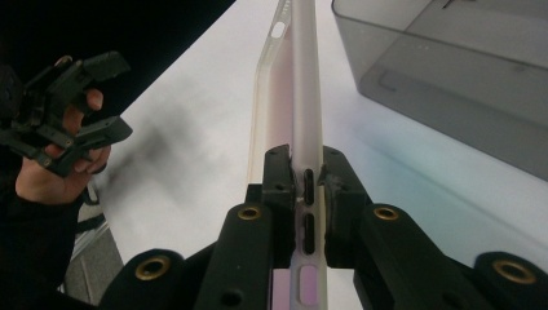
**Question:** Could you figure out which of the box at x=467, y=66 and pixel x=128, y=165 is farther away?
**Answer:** Pixel x=128, y=165 is further away.

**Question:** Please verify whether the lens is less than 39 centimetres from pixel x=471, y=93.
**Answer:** yes

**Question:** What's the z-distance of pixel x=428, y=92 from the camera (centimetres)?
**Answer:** 20.3 centimetres from the camera.

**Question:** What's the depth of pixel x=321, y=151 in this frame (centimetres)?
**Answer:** Looks like 9.5 centimetres.

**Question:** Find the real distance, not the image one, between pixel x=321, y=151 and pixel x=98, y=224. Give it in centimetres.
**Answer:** roughly 148.4 centimetres

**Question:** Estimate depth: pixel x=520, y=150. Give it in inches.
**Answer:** It's 7.2 inches away.

